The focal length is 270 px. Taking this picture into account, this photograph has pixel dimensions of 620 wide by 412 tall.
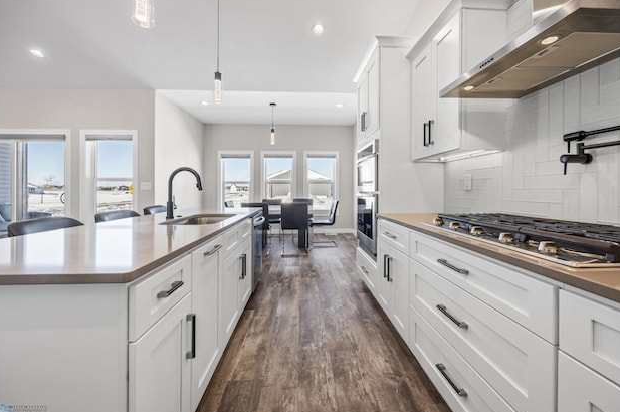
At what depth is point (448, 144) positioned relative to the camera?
185 cm

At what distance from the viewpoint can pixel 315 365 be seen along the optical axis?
5.38 ft

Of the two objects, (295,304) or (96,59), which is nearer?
(295,304)

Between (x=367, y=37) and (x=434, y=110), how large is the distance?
1925 millimetres

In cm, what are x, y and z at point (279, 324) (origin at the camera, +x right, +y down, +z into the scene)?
(-24, 94, 216)

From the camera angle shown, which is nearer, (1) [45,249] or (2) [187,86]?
(1) [45,249]

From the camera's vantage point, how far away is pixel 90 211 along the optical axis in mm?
4589

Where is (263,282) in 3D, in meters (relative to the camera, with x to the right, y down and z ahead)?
(-0.54, 0.90, 3.15)

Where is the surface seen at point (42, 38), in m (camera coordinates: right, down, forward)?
(-3.47, -2.17, 3.53)

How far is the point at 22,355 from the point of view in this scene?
0.68m

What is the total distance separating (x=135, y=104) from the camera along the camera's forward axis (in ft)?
14.5

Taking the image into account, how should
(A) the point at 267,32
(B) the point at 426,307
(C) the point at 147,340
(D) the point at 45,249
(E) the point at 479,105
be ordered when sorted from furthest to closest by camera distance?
(A) the point at 267,32
(E) the point at 479,105
(B) the point at 426,307
(D) the point at 45,249
(C) the point at 147,340

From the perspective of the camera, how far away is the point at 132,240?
1111 mm

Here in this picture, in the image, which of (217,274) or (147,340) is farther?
(217,274)

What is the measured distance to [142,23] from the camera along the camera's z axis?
149 centimetres

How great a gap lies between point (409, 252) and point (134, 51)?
4.23 metres

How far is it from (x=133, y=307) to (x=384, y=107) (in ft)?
7.61

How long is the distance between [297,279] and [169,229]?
208cm

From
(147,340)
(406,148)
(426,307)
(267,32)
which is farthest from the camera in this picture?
(267,32)

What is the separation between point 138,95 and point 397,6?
404 centimetres

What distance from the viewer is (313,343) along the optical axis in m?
1.88

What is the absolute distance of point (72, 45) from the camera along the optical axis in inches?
142

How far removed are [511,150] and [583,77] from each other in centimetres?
51
